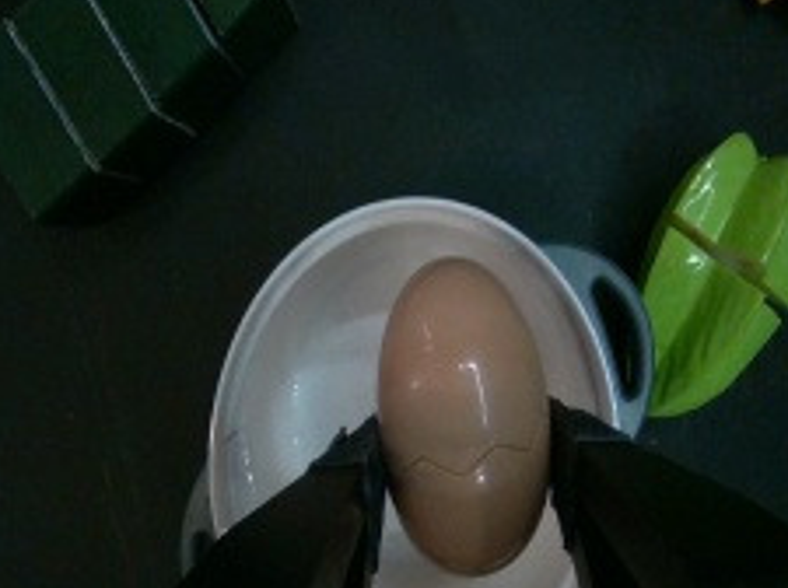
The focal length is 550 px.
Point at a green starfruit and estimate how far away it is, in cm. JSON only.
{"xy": [730, 253], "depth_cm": 17.7}
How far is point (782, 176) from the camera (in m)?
0.175
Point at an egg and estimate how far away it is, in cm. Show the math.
Location: (464, 411)
Edge pixels: (379, 416), (548, 416)
Size in pixels = 548 - 379 = 169 px
Real size ≈ 3.6 cm
Distance from the camera = focal length × real size / size in pixels = 550 × 3.6 / 169 = 11.7 cm
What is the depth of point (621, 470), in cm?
10.3
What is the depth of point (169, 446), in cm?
20.2
